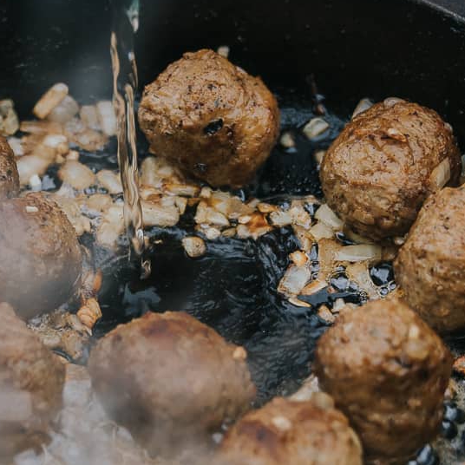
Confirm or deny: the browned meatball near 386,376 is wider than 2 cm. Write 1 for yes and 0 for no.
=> 1
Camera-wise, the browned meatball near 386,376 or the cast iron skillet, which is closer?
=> The browned meatball
